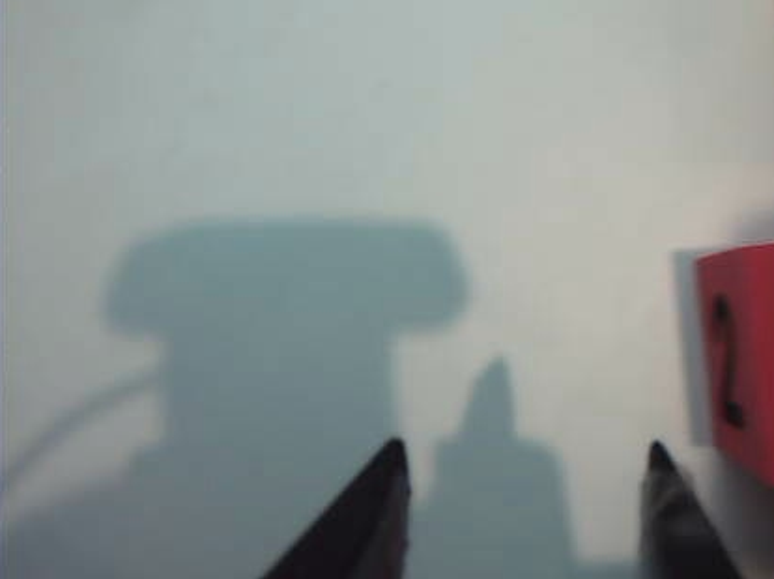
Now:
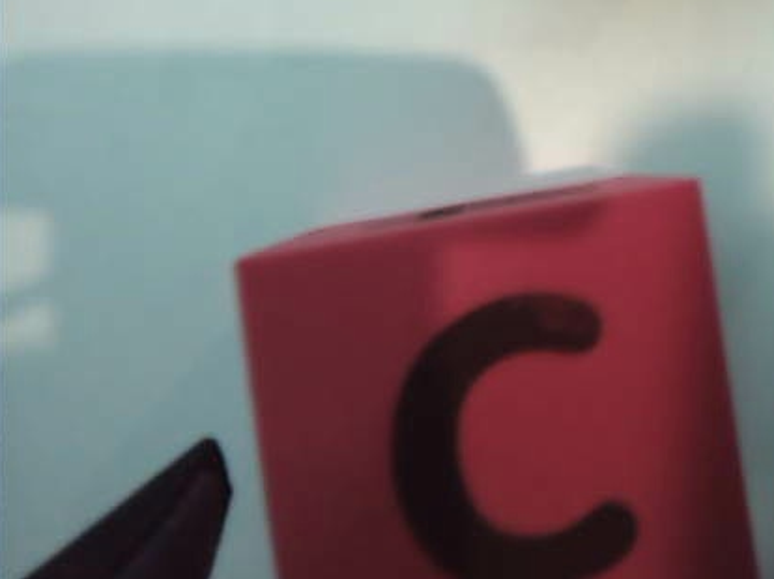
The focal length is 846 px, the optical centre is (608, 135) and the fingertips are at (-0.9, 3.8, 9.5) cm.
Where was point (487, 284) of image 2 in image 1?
out of view
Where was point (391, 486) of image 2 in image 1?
out of view
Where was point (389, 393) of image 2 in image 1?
out of view
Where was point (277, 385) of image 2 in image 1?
[752, 307]
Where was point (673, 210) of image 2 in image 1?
out of view
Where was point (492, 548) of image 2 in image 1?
out of view
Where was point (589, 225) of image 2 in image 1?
out of view
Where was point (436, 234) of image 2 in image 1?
out of view
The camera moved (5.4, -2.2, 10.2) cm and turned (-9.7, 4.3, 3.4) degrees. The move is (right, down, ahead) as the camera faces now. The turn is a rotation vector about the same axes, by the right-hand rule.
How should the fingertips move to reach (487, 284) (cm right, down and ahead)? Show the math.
In image 1: out of view, so can't triangulate
Depth by eye ≈ 9.1 cm
Right of the camera = (x − centre x) × depth / focal length = (487 − 608) × 9.1 / 846 = -1.3 cm
Down from the camera = (y − centre y) × depth / focal length = (284 − 135) × 9.1 / 846 = 1.6 cm
Offset = (right, down, depth) − fingertips = (-1.3, 1.6, 9.1) − (-0.9, 3.8, 9.5) = (-0.4, -2.2, -0.4) cm
Would the fingertips close on that exact spot? no
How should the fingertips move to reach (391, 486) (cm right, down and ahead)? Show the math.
In image 1: out of view, so can't triangulate
Depth by eye ≈ 8.9 cm
Right of the camera = (x − centre x) × depth / focal length = (391 − 608) × 8.9 / 846 = -2.3 cm
Down from the camera = (y − centre y) × depth / focal length = (486 − 135) × 8.9 / 846 = 3.7 cm
Offset = (right, down, depth) − fingertips = (-2.3, 3.7, 8.9) − (-0.9, 3.8, 9.5) = (-1.4, -0.1, -0.6) cm
Would the fingertips close on that exact spot? yes
